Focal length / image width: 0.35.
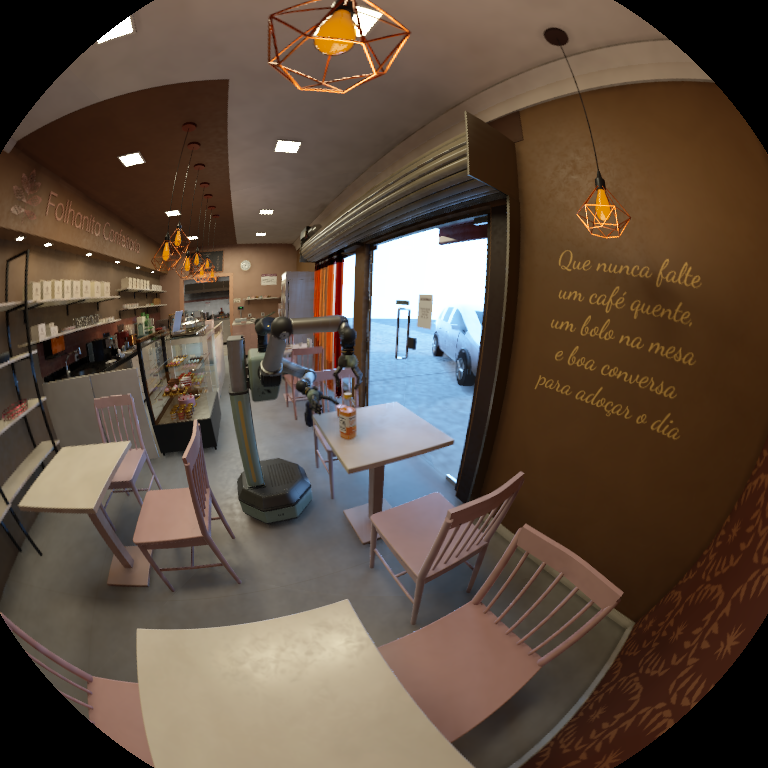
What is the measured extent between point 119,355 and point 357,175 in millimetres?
3684

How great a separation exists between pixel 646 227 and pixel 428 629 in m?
1.775

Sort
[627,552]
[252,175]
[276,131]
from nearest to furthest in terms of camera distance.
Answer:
[627,552] → [276,131] → [252,175]

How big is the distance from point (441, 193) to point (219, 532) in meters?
2.601

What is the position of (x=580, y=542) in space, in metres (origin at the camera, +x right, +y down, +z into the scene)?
(1.079, 0.870, 1.021)

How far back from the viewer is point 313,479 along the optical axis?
211.5cm

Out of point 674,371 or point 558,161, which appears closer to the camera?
point 674,371

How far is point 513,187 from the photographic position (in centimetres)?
110.9

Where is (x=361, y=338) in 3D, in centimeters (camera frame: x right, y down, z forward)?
(-27.3, -55.3, 323.9)

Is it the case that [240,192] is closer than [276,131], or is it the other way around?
[276,131]

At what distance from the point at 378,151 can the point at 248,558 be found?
137.67 inches

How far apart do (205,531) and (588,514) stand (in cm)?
187.9

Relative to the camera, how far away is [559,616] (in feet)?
2.809

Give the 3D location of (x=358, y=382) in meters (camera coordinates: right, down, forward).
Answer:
(-0.117, -0.007, 1.235)

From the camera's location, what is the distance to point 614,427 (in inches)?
35.75

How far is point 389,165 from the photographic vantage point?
2.115 m

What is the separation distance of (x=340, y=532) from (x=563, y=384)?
1.604 metres

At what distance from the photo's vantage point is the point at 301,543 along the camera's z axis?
145.6 cm

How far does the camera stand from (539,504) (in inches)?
50.96

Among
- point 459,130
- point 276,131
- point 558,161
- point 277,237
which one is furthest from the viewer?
point 277,237

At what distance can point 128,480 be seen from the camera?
1077mm

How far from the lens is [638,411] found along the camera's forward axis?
2.615 ft
